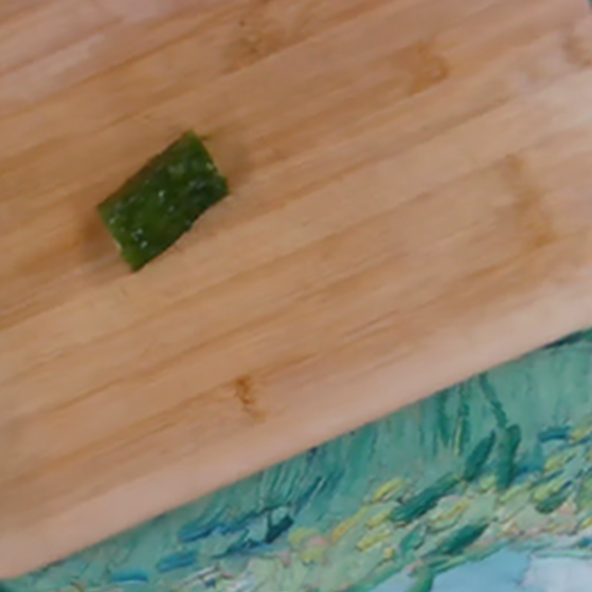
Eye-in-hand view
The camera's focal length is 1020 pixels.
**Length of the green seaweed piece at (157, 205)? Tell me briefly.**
2.1 inches end to end.

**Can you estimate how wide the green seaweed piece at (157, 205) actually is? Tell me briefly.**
Something like 1.2 inches.

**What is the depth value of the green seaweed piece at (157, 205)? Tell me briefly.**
Estimated at 16.8 inches.

